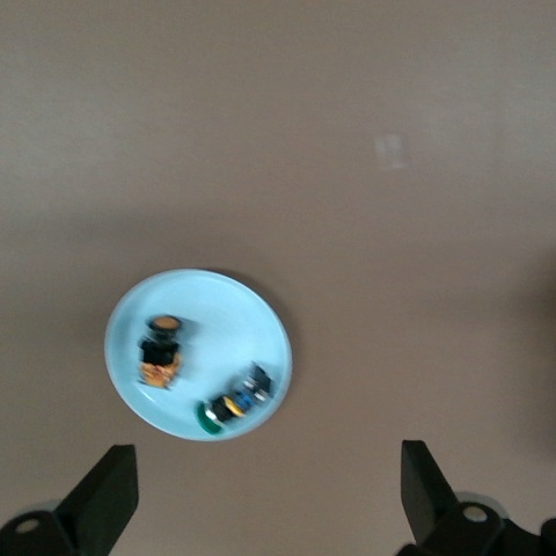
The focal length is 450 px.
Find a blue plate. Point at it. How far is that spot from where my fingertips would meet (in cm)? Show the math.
Where the fingertips would meet: pixel (272, 452), depth ≈ 16.4 cm
Blue plate: pixel (231, 333), depth ≈ 45.9 cm
Ahead = object depth - fingertip depth = 45.9 - 16.4 = 29.5 cm
Right of the fingertips ≈ -6.0 cm
Down from the fingertips ≈ -1.1 cm
Straight-line distance = sqrt(ahead^2 + right^2 + down^2) = sqrt(29.5^2 + (-6.0)^2 + (-1.1)^2) = 30.1 cm
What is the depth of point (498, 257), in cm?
43.3
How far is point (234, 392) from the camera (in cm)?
44.2
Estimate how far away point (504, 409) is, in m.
0.474
